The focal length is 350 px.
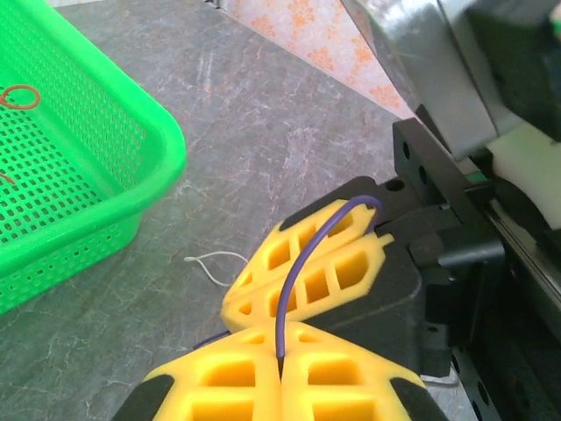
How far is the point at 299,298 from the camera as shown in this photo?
0.101 meters

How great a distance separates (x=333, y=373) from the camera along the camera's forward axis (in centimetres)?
7.3

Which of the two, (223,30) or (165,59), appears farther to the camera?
(223,30)

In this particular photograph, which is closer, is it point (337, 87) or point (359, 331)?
point (359, 331)

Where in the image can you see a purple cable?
(287, 281)

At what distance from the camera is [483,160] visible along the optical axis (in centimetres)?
10.4

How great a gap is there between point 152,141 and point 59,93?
0.144m

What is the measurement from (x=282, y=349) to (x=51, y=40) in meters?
0.339

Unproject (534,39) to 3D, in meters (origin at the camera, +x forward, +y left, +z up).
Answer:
(0.049, -0.037, 0.025)

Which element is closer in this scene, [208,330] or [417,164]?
[417,164]

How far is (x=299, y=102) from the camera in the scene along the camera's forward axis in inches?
19.26

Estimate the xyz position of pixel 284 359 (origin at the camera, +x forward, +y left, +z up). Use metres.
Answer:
(0.071, -0.002, -0.030)

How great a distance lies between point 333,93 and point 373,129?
9.0cm

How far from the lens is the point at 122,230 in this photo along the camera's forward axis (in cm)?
24.2

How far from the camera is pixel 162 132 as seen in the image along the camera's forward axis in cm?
23.9

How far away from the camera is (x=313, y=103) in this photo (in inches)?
19.50

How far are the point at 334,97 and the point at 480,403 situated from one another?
1.565 feet

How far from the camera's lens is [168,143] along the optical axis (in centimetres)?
23.2
